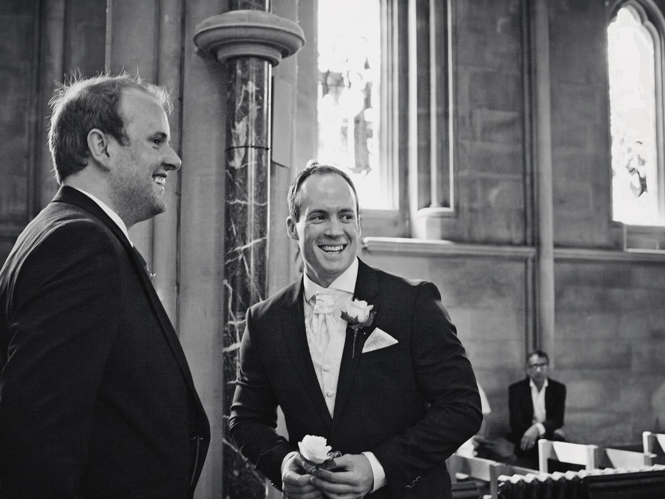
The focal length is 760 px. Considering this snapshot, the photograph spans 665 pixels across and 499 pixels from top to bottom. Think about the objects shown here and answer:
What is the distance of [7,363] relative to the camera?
1.33 meters

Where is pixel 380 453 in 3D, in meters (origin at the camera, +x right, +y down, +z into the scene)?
(0.13, 0.53, 1.98)

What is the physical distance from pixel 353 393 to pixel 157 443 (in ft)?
2.17

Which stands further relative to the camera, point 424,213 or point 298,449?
point 424,213

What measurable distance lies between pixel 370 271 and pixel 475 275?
581cm

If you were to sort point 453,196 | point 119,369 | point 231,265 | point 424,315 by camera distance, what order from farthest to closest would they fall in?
point 453,196, point 231,265, point 424,315, point 119,369

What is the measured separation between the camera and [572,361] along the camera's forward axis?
26.9 feet

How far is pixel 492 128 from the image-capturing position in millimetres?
8194

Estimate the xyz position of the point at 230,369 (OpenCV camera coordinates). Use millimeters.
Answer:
(-659, 776, 4901)

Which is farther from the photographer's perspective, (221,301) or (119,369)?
(221,301)

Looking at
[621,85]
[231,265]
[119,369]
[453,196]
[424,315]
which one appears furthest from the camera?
[621,85]

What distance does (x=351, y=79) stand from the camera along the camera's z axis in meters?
8.52

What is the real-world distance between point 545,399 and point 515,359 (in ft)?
2.55

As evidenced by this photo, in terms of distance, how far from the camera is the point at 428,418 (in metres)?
2.02

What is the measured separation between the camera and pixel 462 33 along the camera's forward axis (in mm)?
8137

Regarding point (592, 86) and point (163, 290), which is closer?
point (163, 290)

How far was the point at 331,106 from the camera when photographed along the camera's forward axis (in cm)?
844

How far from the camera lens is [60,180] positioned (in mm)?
1782

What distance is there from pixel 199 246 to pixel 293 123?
1105mm

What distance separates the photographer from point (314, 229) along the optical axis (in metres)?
2.22

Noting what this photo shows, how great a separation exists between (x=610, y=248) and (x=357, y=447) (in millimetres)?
7174

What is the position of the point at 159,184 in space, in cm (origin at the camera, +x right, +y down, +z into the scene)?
(-42, -16, 185)

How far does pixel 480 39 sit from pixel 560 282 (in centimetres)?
278
